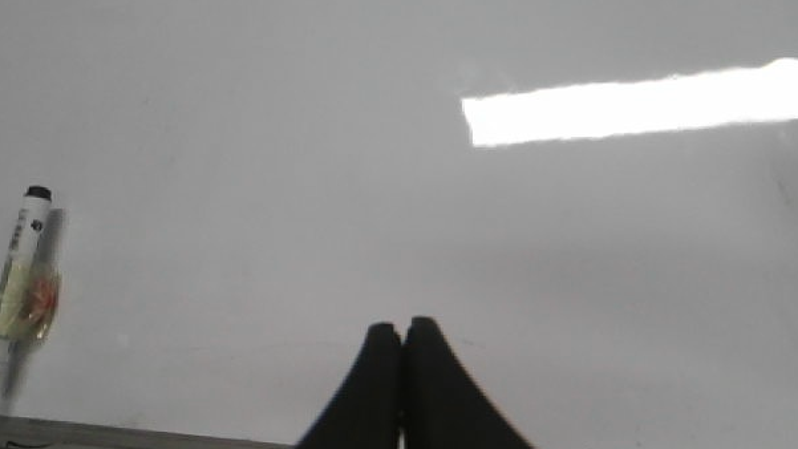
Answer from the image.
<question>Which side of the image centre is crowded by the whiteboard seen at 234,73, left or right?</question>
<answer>Left.</answer>
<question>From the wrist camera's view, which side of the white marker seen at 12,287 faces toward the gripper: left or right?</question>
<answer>Right.</answer>
